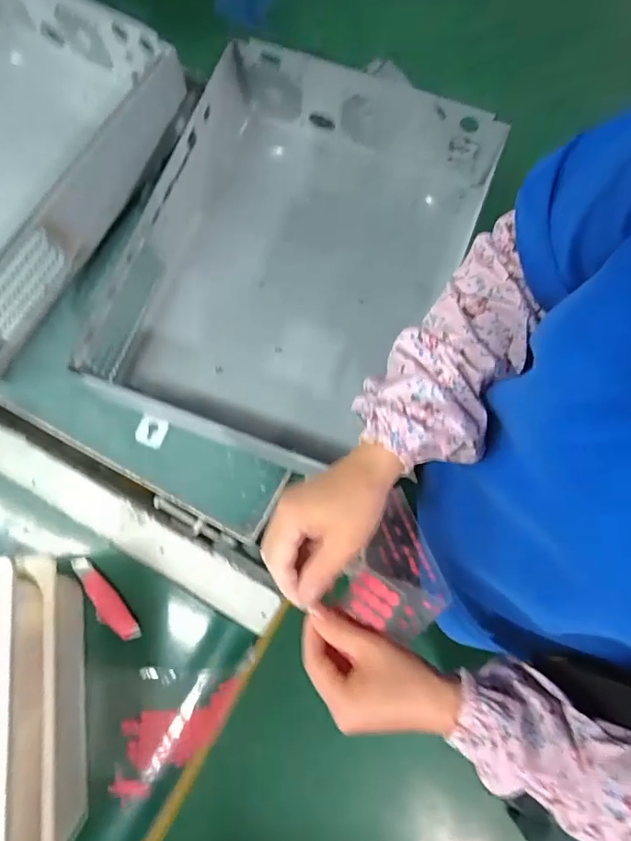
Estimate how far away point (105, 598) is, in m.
0.56
